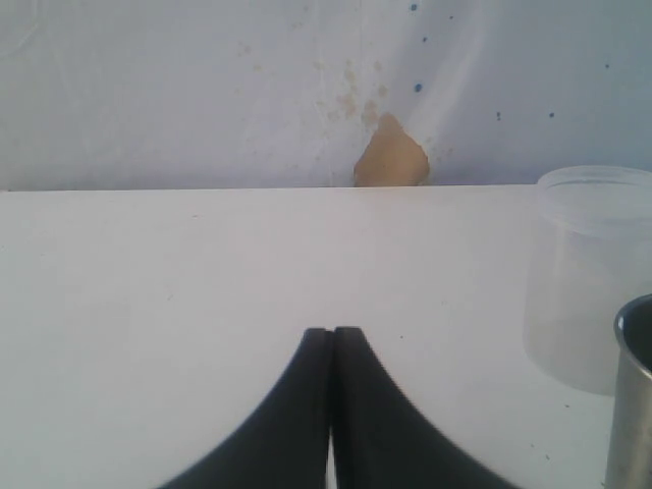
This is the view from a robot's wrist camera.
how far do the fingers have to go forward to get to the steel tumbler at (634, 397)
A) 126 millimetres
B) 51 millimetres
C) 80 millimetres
C) 80 millimetres
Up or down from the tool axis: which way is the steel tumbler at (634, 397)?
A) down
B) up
A) down
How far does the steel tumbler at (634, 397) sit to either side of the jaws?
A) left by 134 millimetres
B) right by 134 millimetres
B) right by 134 millimetres
